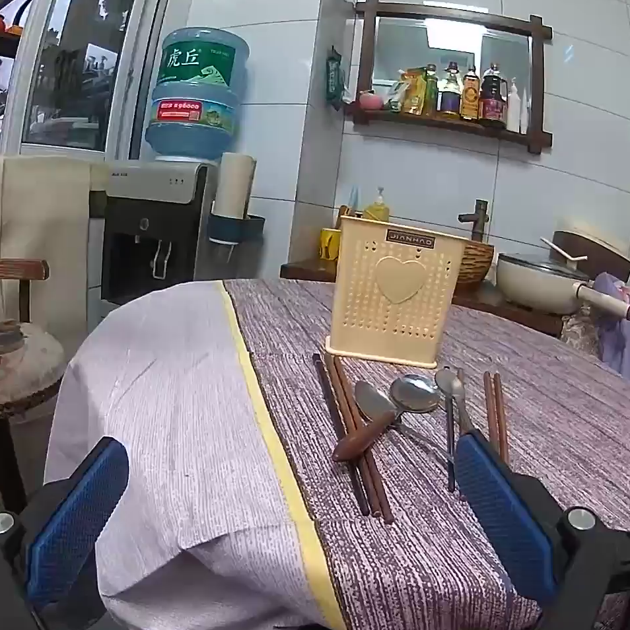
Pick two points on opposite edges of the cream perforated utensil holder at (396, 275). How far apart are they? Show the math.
True size ≈ 12.9 cm
Opposite edges: (335, 284), (450, 302)
Size in the image = √((450 - 335)² + (302 - 284)²) = 116 px
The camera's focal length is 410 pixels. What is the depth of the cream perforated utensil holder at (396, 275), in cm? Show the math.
Depth = focal length · true size / size in the image = 410 · 12.9 / 116 = 45.6 cm
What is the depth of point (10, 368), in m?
0.496
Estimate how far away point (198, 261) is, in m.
1.004
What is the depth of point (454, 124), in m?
1.184
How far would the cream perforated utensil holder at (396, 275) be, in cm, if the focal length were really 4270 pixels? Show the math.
Depth = focal length · true size / size in the image = 4270 · 12.9 / 116 = 474.9 cm
